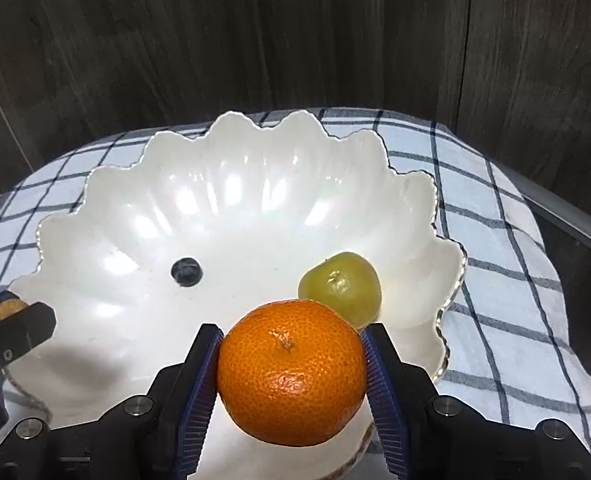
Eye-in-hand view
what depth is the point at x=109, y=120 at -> It's 0.512 m away.
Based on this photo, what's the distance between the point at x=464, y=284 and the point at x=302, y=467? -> Around 0.167 m.
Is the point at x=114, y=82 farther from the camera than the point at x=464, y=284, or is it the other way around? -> The point at x=114, y=82 is the farther one.
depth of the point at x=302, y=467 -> 0.140 m.
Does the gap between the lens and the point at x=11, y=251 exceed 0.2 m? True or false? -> true
